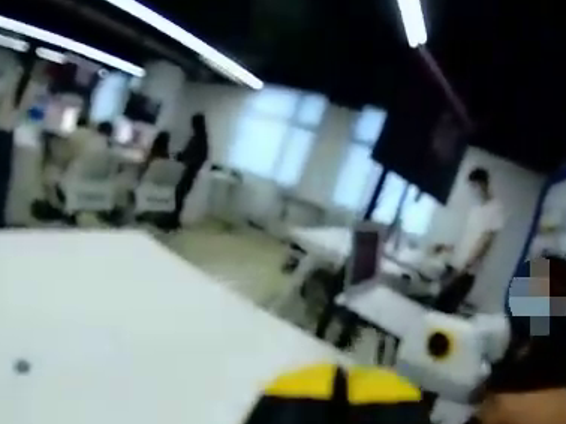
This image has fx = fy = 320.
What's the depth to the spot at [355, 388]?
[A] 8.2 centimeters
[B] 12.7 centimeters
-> A
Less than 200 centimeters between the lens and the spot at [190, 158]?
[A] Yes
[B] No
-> B
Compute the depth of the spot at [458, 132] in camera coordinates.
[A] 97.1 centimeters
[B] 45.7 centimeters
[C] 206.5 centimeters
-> A
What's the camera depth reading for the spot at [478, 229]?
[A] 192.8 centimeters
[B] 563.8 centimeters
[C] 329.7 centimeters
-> A
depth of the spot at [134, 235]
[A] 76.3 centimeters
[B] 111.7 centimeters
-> B
